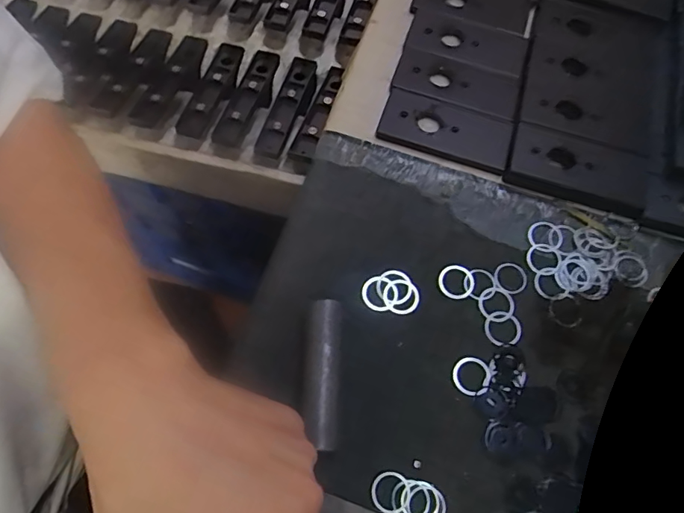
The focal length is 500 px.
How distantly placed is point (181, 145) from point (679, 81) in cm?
48.4

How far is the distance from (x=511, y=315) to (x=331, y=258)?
13.4cm

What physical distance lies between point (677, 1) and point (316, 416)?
1.552 feet

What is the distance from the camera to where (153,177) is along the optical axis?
0.599 meters

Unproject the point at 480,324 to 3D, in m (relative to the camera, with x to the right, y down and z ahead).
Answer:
(0.098, 0.048, 0.356)

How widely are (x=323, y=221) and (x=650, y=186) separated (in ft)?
0.833

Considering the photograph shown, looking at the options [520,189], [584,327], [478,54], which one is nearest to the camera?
[584,327]

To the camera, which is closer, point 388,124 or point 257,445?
point 257,445

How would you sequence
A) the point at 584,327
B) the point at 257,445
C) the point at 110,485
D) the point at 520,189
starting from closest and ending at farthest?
the point at 110,485, the point at 257,445, the point at 584,327, the point at 520,189

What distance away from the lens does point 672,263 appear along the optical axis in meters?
0.378

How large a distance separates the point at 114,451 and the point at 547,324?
0.284 meters

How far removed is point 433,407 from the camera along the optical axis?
33.1 centimetres

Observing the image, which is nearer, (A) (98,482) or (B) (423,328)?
(A) (98,482)

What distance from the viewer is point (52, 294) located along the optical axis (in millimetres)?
243

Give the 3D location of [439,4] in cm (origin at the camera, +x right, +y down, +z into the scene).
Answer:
(9.0, -23.2, 46.3)

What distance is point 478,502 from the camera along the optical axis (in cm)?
30.9

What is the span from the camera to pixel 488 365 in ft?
1.124

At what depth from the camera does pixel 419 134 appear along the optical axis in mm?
406

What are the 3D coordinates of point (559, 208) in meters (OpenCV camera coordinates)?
(0.172, -0.038, 0.397)

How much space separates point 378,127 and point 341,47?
0.936 ft

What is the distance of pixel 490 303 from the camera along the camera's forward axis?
36.1 centimetres

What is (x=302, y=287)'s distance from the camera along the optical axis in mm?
356

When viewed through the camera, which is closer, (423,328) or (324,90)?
(423,328)
